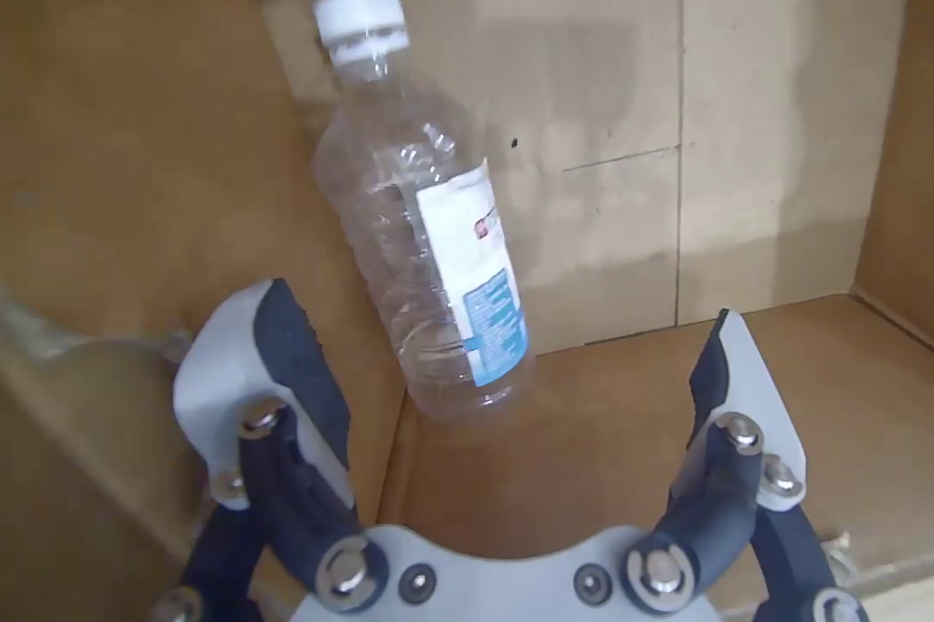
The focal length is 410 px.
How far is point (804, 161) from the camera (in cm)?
21.4
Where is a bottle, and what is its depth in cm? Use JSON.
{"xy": [400, 170], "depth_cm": 14.6}
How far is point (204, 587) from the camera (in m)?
0.070
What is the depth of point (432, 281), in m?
0.162
